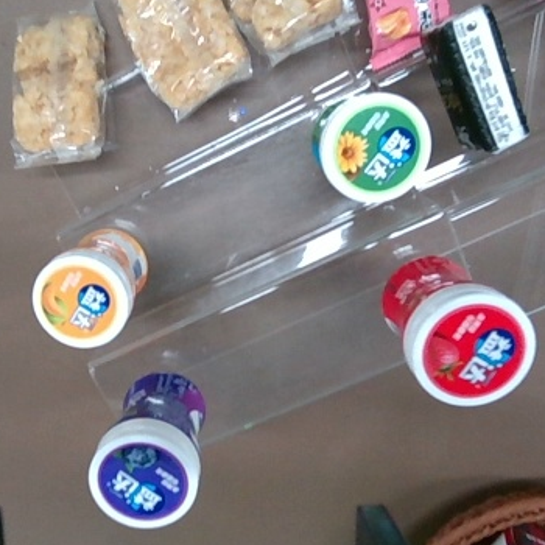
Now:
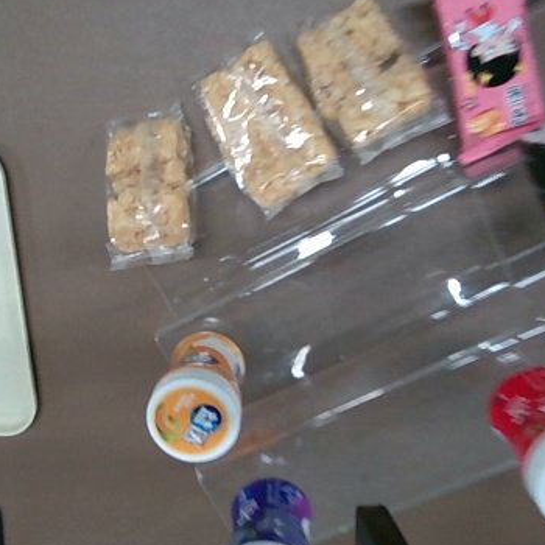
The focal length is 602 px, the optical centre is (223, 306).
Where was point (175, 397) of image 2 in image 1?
[61, 276]
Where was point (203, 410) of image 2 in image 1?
[90, 290]
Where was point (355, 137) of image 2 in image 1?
[266, 36]
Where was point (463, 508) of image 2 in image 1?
[373, 436]
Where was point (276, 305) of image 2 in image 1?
[190, 221]
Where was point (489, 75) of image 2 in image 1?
out of view
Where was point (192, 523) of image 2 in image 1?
hidden
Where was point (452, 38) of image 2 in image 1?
out of view
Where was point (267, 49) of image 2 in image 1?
out of view
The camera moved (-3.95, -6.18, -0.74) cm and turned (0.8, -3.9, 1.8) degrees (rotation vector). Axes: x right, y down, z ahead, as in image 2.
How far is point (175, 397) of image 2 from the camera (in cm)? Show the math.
In image 1: (61, 276)
Lens distortion: small
With the camera's turn undone = (61, 276) rotated by (-0.8, 3.9, -1.8) degrees = (104, 289)
Disparity in y = 289 - 397 = -108 px
Pixels from centre = 289 - 306 = -17 px
Depth = (focal length × move down - pixels from centre × move ahead) / disparity = (602 × (-6.18) - (-17) × (-0.74)) / (-108) = (-3720.36 - 12.58) / (-108) = -3732.94 / (-108) = 34.6 cm
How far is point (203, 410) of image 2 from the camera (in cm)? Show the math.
In image 1: (90, 290)
Lens distortion: small
With the camera's turn undone = (90, 290) rotated by (-0.8, 3.9, -1.8) degrees = (132, 302)
Disparity in y = 302 - 410 = -108 px
Pixels from centre = 302 - 306 = -4 px
Depth = (focal length × move down - pixels from centre × move ahead) / disparity = (602 × (-6.18) - (-4) × (-0.74)) / (-108) = (-3720.36 - 2.96) / (-108) = -3723.32 / (-108) = 34.5 cm
